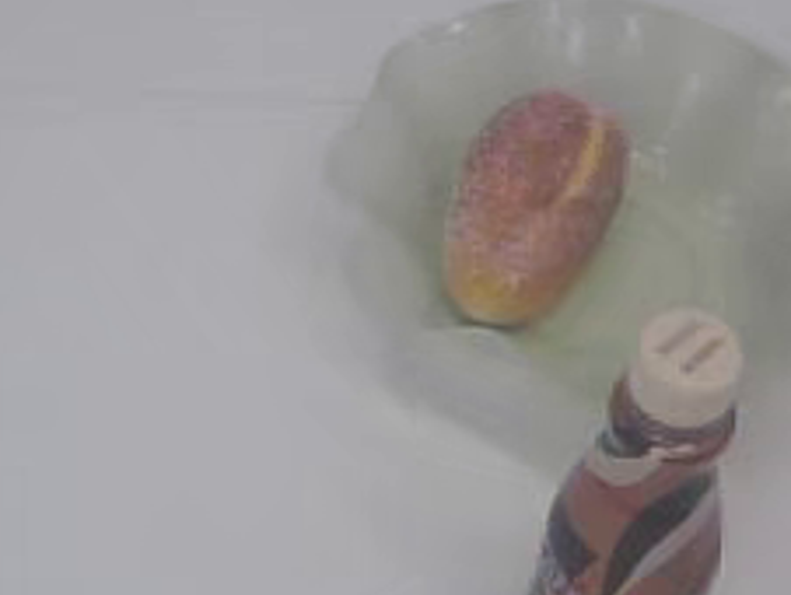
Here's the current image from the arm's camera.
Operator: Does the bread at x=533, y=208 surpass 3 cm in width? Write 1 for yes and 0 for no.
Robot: 1
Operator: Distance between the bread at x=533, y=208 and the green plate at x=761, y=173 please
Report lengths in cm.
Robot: 12.2
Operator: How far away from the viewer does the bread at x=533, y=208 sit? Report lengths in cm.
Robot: 66.0
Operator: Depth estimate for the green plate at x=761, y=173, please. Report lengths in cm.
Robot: 73.0
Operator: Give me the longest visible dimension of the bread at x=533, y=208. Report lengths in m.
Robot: 0.098
